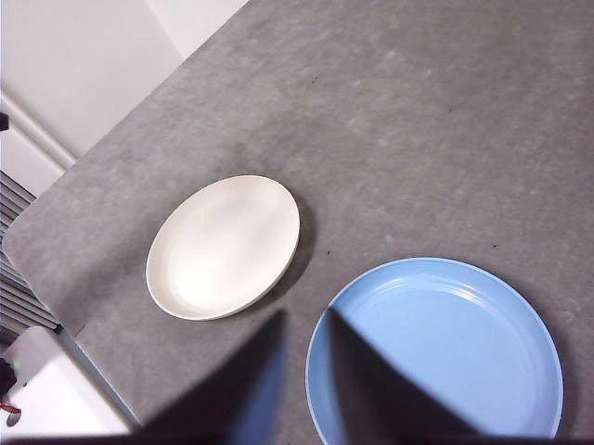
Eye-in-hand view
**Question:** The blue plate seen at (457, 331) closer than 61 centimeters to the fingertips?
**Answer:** yes

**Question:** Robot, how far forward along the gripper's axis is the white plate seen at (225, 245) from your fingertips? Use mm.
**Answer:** It's 366 millimeters.

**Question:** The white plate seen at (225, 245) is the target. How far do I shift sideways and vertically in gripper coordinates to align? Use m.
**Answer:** It's 0.097 meters left and 0.142 meters down in the gripper's frame.

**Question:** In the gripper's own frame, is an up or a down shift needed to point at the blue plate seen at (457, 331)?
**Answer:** In gripper coordinates, the vertical direction toward the blue plate seen at (457, 331) is down.

